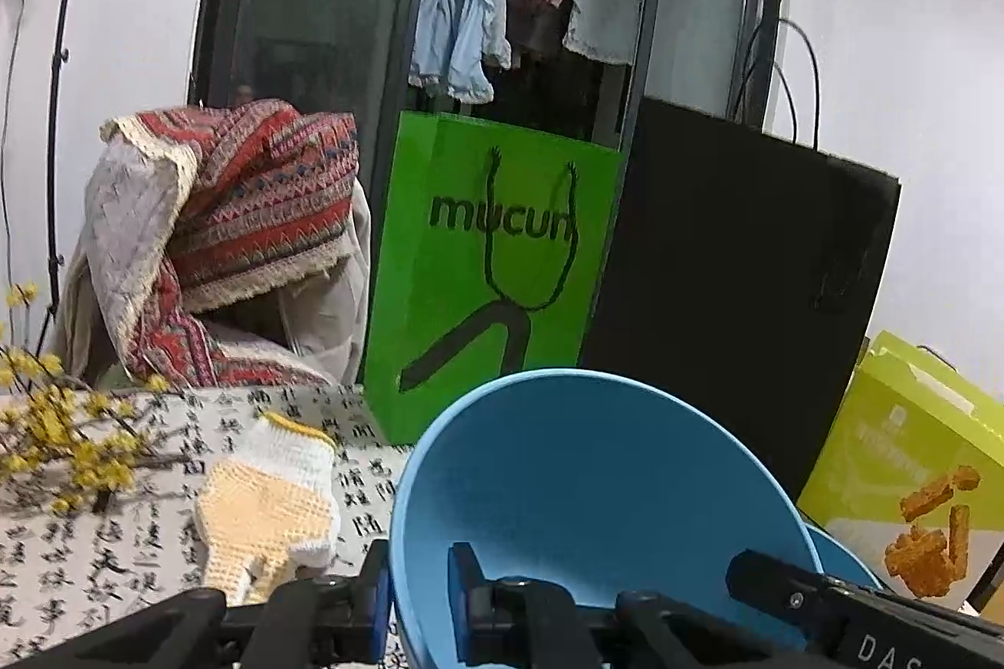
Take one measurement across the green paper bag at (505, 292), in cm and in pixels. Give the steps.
Physical size ≈ 19.2 cm
Opposite edges: (378, 270), (591, 307)
Size in pixels = sqrt((591 - 378)^2 + (307 - 270)^2) = 216 px
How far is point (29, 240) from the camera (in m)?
1.304
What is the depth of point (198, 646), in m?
0.078
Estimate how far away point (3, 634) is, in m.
0.247
